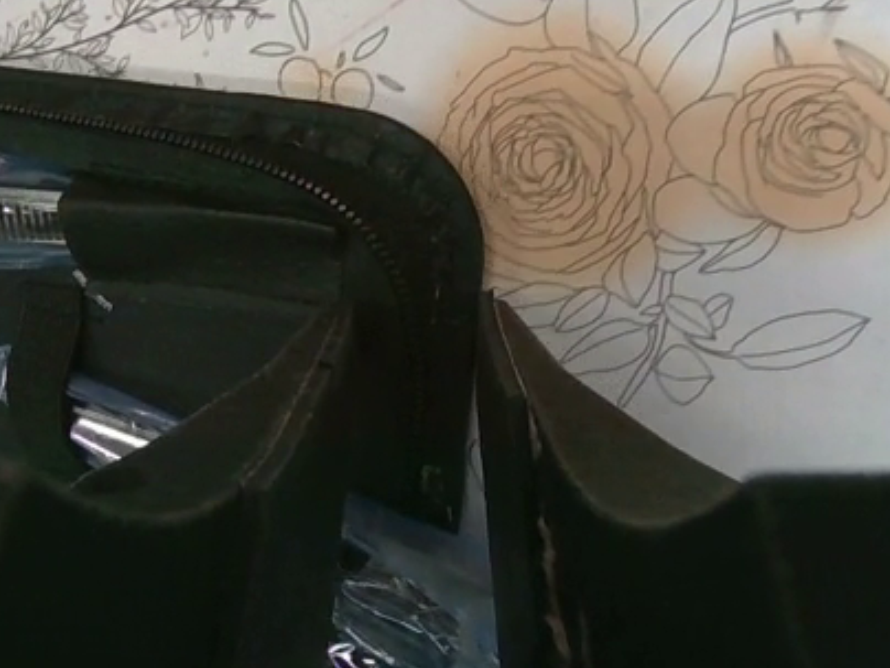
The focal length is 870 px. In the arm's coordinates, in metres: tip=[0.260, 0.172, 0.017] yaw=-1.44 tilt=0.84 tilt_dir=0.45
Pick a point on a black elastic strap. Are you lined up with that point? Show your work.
Black elastic strap: at (49, 334)
Spot straight below the gripper: (415, 321)
Offset right in the image ≈ -0.079 m
Offset up in the image ≈ -0.009 m
Image right, in the arm's axes = (cos(yaw), sin(yaw)) = (cos(-1.44), sin(-1.44)) = (0.130, -0.991)
Image up, in the arm's axes = (-sin(yaw), cos(yaw)) = (0.991, 0.130)
Move = offset right * image right + offset up * image up = -0.079 * (0.130, -0.991) + (-0.009) * (0.991, 0.130) = (-0.019, 0.077) m
Target = tip + move = (0.260, 0.172) + (-0.019, 0.077) = (0.241, 0.249) m
Length of the move = sqrt((-0.019)^2 + 0.077^2) = 0.079 m
Lined up (within 0.02 m)? 0.079 >= 0.02, so no
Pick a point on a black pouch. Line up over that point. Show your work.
Black pouch: at (278, 250)
Spot straight below the gripper: (415, 321)
Offset right in the image ≈ -0.026 m
Offset up in the image ≈ 0.010 m
Image right, in the arm's axes = (cos(yaw), sin(yaw)) = (cos(-1.44), sin(-1.44)) = (0.130, -0.991)
Image up, in the arm's axes = (-sin(yaw), cos(yaw)) = (0.991, 0.130)
Move = offset right * image right + offset up * image up = -0.026 * (0.130, -0.991) + 0.010 * (0.991, 0.130) = (0.007, 0.027) m
Target = tip + move = (0.260, 0.172) + (0.007, 0.027) = (0.267, 0.199) m
Length of the move = sqrt(0.007^2 + 0.027^2) = 0.028 m
Lined up before the move (within 0.02 m)? 0.028 >= 0.02, so no
